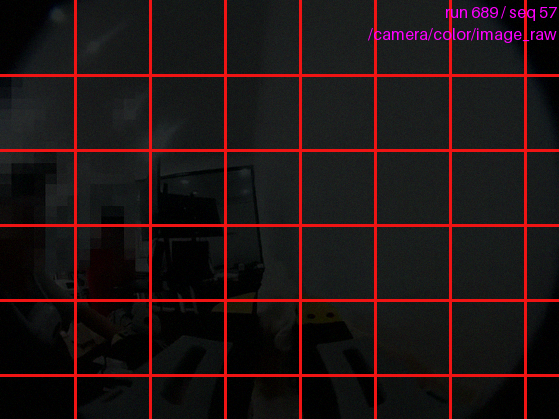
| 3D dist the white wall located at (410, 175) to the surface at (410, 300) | 17 cm |
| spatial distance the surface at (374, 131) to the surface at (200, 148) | 238 cm |
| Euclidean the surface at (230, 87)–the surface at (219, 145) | 97 cm |
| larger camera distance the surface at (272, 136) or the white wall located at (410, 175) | the surface at (272, 136) |
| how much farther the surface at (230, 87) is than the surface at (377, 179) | 111 cm |
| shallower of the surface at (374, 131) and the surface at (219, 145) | the surface at (374, 131) |
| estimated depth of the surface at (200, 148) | 220 cm |
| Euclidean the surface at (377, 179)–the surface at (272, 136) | 96 cm |
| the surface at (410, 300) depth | 18 cm |
